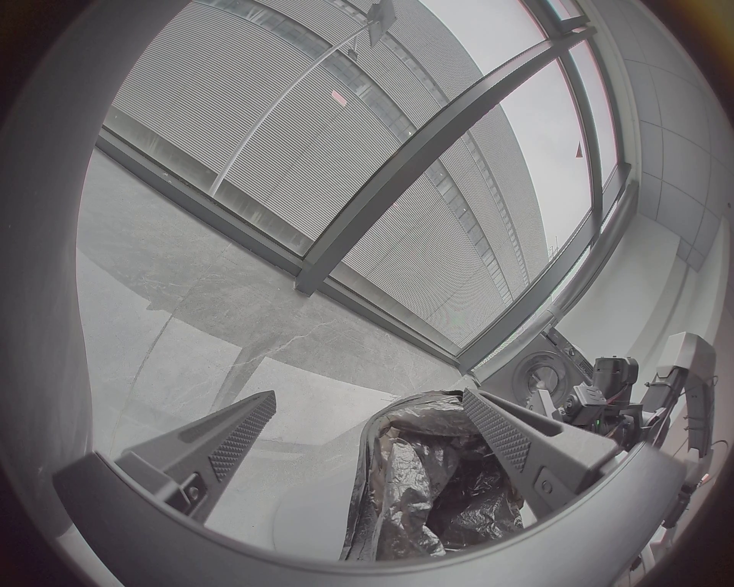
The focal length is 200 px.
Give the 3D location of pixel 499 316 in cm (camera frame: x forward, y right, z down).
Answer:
(137.8, 105.6, 17.5)

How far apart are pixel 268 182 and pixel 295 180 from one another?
9.5 centimetres

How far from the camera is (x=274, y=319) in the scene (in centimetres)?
48.8

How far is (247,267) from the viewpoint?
0.56 m

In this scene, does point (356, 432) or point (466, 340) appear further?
point (466, 340)

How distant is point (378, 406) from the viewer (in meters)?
0.52

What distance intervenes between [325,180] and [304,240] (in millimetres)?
246

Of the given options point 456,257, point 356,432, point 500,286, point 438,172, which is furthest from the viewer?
point 500,286

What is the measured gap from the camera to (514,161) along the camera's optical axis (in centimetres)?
69.0

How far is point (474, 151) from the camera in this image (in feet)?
2.11

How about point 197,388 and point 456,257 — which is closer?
point 197,388

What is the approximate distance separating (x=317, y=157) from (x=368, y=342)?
0.71 m

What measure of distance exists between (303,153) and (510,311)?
63.95 inches

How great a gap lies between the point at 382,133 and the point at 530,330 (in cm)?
173.9

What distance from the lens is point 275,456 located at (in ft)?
0.79

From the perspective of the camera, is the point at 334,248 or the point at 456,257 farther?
the point at 456,257

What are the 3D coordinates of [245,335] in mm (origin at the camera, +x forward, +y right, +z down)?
(379, -262, 89)

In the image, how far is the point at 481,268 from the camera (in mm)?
1036

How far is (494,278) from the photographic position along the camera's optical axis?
1.12 meters

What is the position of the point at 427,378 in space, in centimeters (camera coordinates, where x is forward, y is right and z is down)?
(93.0, 31.4, 43.0)

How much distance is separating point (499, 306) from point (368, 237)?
1.17 metres

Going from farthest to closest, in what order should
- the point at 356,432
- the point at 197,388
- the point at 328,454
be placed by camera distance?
the point at 356,432, the point at 328,454, the point at 197,388

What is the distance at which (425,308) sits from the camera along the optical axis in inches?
43.95
